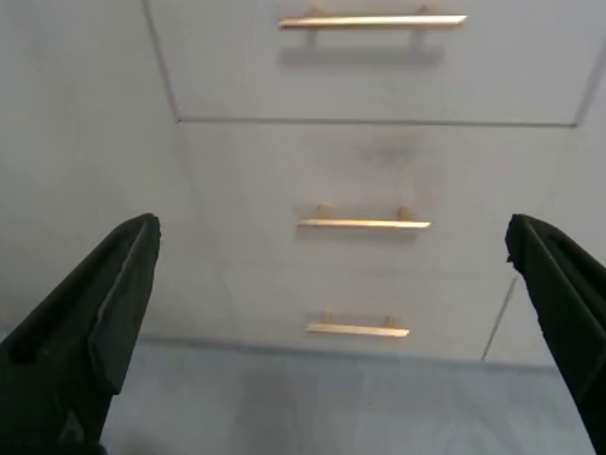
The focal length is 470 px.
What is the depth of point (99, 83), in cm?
42.6
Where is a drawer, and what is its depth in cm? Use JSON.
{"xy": [498, 69], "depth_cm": 37.8}
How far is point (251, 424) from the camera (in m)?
0.740
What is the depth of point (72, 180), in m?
0.518
